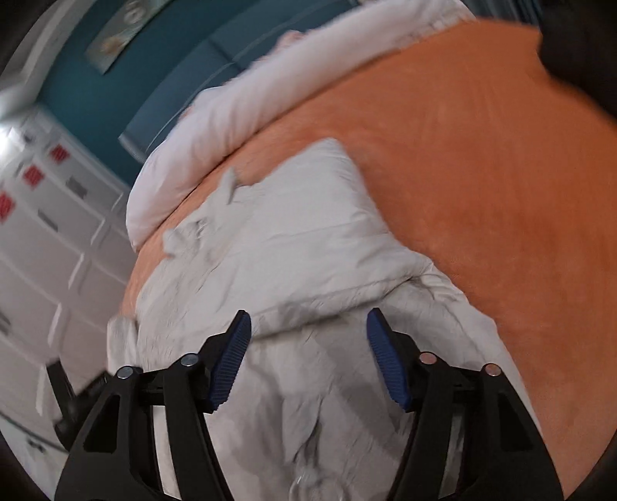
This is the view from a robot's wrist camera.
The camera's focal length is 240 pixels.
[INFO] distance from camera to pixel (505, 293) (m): 0.10
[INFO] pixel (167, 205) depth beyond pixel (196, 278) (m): 0.51
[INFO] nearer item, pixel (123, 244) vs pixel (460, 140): pixel (460, 140)
